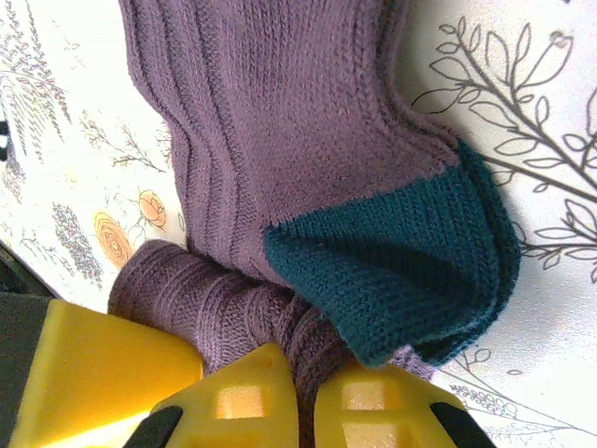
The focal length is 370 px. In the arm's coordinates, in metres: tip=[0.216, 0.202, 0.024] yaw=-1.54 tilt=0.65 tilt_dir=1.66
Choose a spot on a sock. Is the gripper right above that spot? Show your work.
Sock: at (322, 190)
Going straight down, the gripper lands at: (342, 322)
Offset right in the image ≈ -0.002 m
Offset up in the image ≈ 0.044 m
Image right, in the arm's axes = (cos(yaw), sin(yaw)) = (cos(-1.54), sin(-1.54)) = (0.031, -1.000)
Image up, in the arm's axes = (-sin(yaw), cos(yaw)) = (1.000, 0.031)
Move = offset right × image right + offset up × image up = -0.002 × (0.031, -1.000) + 0.044 × (1.000, 0.031) = (0.044, 0.003) m
Target = tip + move = (0.216, 0.202) + (0.044, 0.003) = (0.260, 0.205) m
Length of the move = √(0.044² + 0.003²) = 0.044 m
Lined up (within 0.02 m)? 0.044 ≥ 0.02, so no
